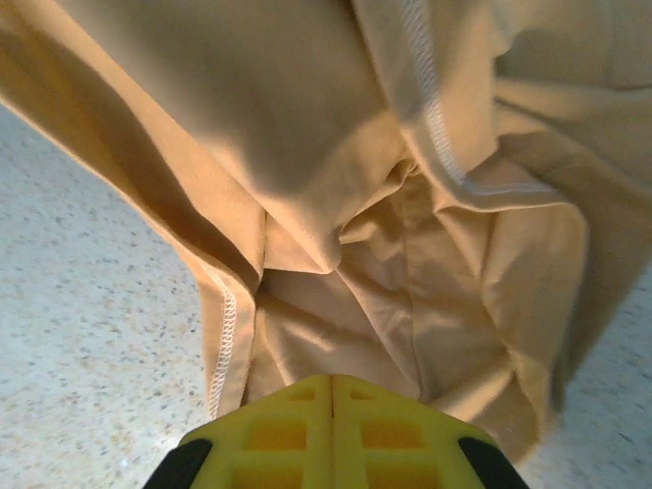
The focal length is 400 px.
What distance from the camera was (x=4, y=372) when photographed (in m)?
0.240

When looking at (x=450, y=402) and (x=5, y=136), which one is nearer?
(x=450, y=402)

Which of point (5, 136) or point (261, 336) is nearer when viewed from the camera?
point (261, 336)

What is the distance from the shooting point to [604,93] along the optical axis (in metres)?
0.191

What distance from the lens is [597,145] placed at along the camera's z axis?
0.190 meters

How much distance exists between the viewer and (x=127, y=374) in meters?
0.220

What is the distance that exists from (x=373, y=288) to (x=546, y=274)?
0.078 metres

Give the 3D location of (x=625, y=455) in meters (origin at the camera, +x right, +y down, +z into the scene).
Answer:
(0.119, 0.083, 0.158)

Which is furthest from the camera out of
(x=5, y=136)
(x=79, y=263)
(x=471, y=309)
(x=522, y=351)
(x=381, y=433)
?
(x=5, y=136)

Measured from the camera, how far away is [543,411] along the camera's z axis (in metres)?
0.158

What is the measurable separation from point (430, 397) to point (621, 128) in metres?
0.157

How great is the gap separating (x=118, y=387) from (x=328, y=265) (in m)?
0.145

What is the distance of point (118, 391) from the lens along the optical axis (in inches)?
8.58

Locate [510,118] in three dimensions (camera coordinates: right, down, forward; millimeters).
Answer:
(88, -62, 190)

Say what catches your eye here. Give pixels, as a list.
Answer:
- t-shirt (336, 204)

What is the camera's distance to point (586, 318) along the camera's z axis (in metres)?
0.174

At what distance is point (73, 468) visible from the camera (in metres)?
0.211

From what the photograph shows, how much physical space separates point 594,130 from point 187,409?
246 millimetres
